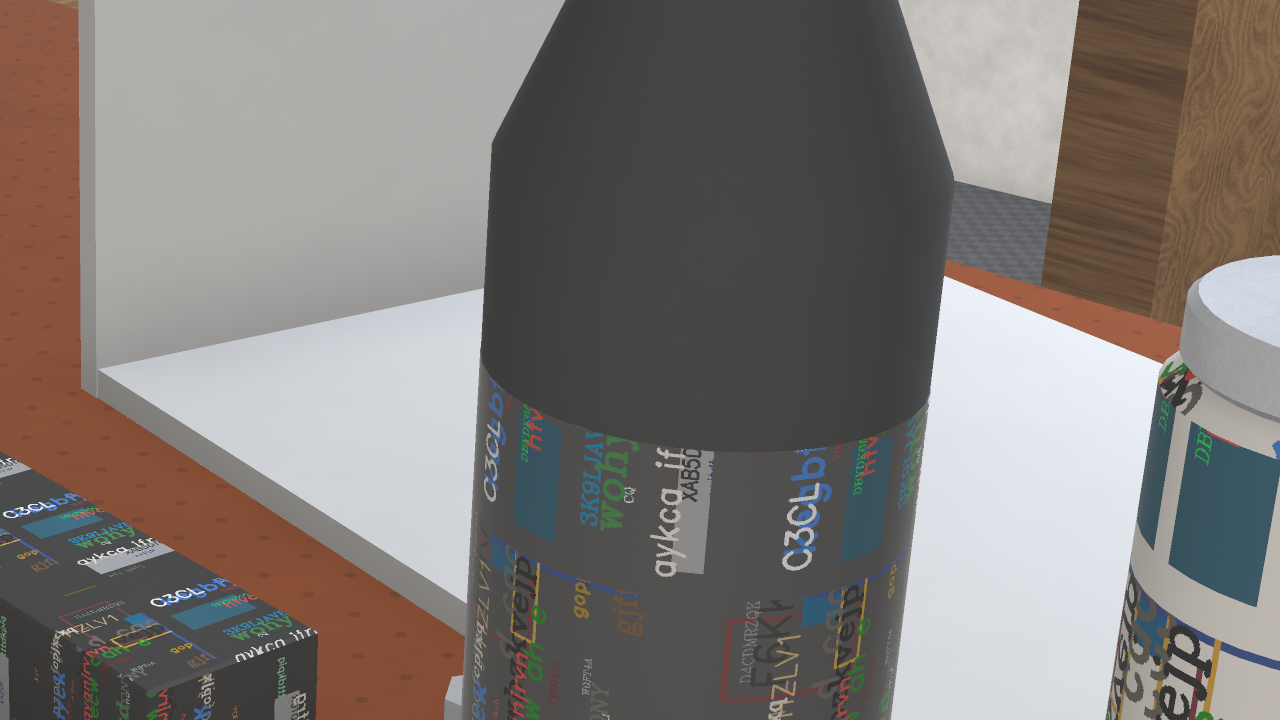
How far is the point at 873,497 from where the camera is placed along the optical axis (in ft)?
1.369

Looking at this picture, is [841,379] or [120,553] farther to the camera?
[120,553]

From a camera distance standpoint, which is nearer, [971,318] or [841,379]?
[841,379]

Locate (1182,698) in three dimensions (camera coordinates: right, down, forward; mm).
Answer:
(110, 69, 525)

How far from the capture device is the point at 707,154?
389 millimetres

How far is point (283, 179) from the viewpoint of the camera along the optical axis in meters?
0.809

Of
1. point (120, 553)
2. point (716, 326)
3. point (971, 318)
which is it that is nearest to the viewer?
point (716, 326)

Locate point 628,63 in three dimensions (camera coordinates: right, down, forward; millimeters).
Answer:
(-2, -45, 394)

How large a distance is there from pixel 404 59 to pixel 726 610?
1.457ft

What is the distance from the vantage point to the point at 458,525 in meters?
0.701

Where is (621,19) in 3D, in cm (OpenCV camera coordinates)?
(-0.3, -5.2, 39.6)

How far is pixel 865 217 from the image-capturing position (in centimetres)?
39.5

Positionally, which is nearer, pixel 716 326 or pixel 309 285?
pixel 716 326

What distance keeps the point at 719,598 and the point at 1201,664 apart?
0.149 metres

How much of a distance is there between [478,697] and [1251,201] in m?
1.514

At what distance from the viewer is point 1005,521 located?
28.70 inches

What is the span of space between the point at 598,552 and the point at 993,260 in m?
2.996

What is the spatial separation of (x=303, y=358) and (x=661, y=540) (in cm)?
41.4

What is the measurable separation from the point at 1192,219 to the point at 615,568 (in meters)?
1.438

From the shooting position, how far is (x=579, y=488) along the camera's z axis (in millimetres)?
410

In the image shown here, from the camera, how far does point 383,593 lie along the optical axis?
68.0 cm

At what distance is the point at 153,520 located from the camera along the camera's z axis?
71.1 cm

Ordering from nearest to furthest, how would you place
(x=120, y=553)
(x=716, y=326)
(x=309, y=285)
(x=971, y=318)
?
(x=716, y=326)
(x=120, y=553)
(x=309, y=285)
(x=971, y=318)
